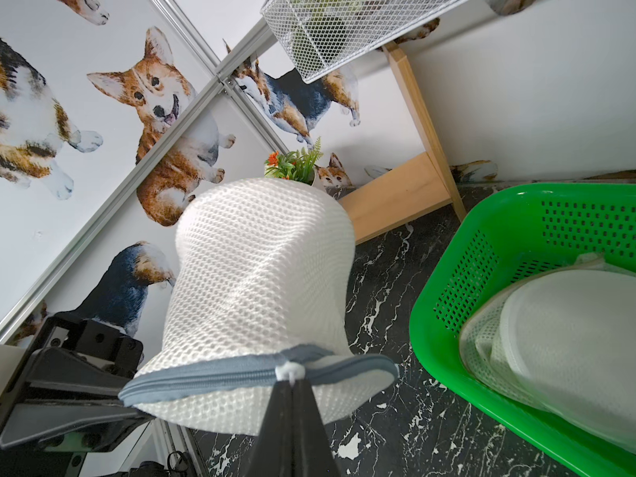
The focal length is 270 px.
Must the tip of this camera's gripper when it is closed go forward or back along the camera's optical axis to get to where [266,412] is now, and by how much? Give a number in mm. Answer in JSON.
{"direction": "back", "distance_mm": 25}

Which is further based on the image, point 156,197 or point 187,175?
point 187,175

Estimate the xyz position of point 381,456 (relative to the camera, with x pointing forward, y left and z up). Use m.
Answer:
(0.375, -0.086, -0.281)

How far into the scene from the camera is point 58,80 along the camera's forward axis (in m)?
0.51

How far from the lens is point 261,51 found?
59.3 centimetres

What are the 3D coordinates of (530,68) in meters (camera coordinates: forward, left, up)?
(0.391, -0.283, 0.213)

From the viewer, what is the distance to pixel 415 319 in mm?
359

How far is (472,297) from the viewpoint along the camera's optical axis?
1.332 feet

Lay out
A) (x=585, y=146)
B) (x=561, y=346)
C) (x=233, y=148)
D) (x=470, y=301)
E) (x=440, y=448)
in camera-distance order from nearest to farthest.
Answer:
(x=561, y=346)
(x=440, y=448)
(x=470, y=301)
(x=585, y=146)
(x=233, y=148)

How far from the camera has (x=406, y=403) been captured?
0.40 meters

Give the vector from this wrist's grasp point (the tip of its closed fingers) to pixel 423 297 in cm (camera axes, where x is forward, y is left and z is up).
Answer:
(27.7, -14.7, -2.2)

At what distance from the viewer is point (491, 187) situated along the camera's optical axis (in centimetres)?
53.3

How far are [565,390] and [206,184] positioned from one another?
76.6cm

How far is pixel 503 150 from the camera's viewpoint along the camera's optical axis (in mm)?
499

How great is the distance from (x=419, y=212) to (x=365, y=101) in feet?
0.81

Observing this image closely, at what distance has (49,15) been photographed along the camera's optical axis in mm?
490

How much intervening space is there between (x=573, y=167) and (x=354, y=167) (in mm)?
425

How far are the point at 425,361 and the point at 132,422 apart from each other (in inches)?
11.63

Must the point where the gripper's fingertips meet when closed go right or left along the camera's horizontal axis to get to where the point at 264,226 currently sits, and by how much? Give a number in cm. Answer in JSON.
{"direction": "left", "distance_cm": 2.7}

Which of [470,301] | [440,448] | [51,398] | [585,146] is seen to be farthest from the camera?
[585,146]

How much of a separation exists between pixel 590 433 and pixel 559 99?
38.0 cm

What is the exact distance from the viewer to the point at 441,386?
15.16 inches

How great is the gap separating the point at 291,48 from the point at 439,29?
8.35 inches

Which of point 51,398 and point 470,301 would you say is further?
point 470,301

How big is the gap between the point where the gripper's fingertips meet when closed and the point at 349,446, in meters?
0.39

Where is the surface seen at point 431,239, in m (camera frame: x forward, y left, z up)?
(0.533, -0.212, -0.002)

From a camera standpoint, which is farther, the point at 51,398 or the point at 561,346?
the point at 561,346
